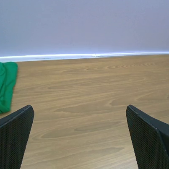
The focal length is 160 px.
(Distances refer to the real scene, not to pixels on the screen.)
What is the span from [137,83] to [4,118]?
1.957 feet

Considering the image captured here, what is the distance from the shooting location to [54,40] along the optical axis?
2.071ft

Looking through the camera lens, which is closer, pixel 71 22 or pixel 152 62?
pixel 71 22

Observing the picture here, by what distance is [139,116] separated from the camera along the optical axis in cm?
11.4

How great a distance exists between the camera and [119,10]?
1.967ft

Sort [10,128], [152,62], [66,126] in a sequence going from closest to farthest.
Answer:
[10,128] → [66,126] → [152,62]

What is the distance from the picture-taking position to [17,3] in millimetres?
498

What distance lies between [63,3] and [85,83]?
275 mm

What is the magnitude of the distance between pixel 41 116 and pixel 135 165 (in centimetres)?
30.0

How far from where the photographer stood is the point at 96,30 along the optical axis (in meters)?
0.642

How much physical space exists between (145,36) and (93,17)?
27.2 cm

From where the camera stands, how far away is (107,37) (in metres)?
0.681

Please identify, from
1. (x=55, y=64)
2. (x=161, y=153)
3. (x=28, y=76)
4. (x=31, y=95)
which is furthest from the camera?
(x=55, y=64)

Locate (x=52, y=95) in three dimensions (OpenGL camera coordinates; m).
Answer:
(-0.104, -0.036, -0.544)

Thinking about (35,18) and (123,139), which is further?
(35,18)

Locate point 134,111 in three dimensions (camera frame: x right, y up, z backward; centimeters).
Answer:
(3.9, -2.1, -12.9)

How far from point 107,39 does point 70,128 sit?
40.3 cm

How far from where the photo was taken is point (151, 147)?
0.304 ft

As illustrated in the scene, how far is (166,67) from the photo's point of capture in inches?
29.35

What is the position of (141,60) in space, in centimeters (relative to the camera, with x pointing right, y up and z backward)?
(25.8, 11.1, -74.9)

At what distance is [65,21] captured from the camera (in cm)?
58.2

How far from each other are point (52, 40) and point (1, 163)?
58.1 centimetres

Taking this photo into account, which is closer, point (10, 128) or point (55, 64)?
point (10, 128)
